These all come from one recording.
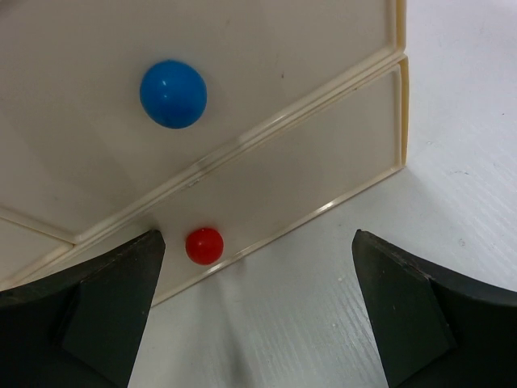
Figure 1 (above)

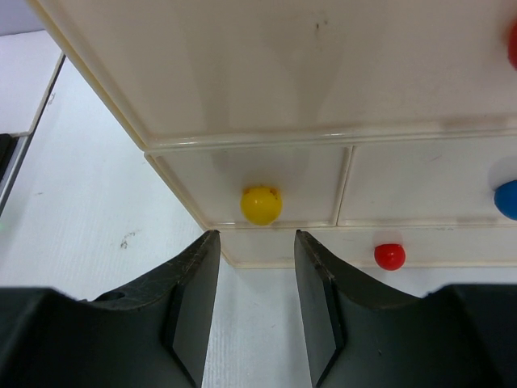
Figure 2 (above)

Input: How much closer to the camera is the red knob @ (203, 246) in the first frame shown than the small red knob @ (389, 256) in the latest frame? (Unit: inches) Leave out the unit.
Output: 1.9
